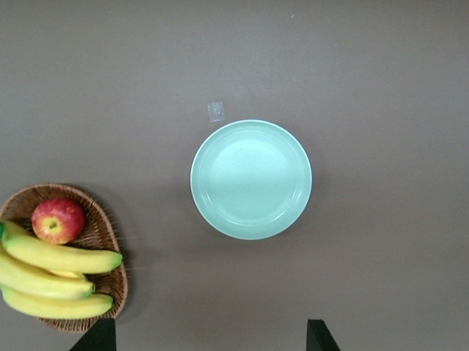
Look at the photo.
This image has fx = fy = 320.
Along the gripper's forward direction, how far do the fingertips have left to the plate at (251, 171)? 38.8 cm
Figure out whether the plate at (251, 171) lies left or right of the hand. Right
